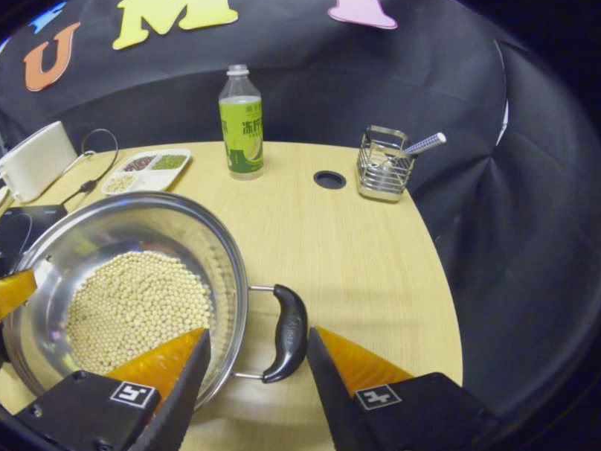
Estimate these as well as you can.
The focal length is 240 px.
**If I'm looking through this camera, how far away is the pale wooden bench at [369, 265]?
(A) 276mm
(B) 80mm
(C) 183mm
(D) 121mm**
(A) 276mm

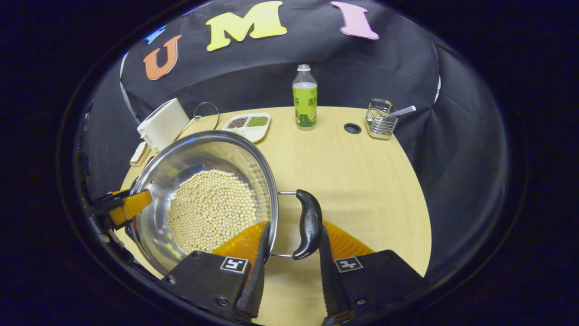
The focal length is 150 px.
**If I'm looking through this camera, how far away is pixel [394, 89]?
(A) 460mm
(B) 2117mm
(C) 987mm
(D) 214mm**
(A) 460mm

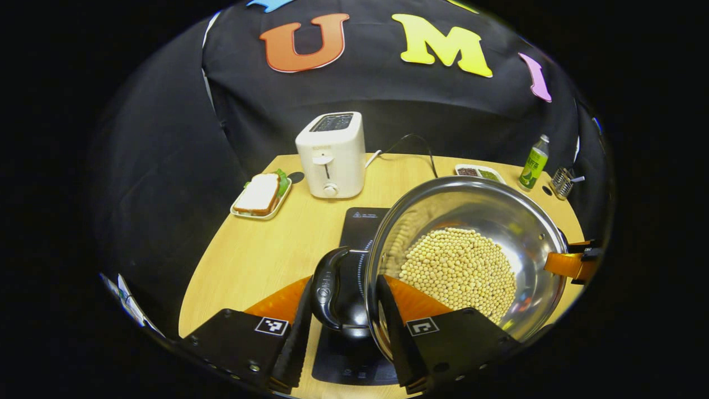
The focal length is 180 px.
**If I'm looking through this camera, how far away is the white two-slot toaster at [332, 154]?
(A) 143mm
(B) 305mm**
(B) 305mm

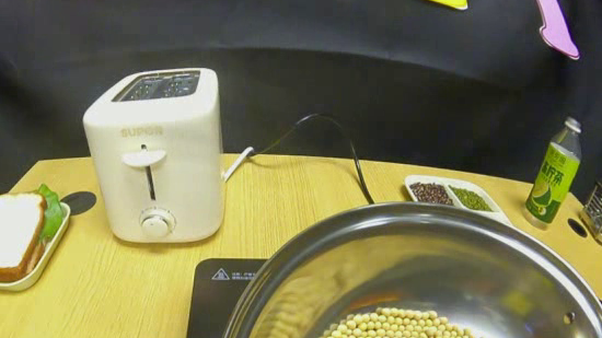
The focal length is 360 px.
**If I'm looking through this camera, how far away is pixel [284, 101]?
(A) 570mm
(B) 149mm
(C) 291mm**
(A) 570mm

